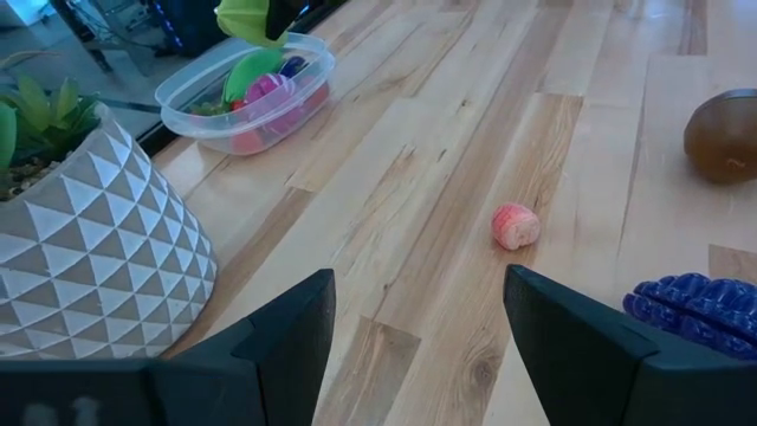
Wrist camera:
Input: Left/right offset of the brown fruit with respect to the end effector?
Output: right by 19cm
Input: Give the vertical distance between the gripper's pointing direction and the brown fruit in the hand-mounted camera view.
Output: up by 3cm
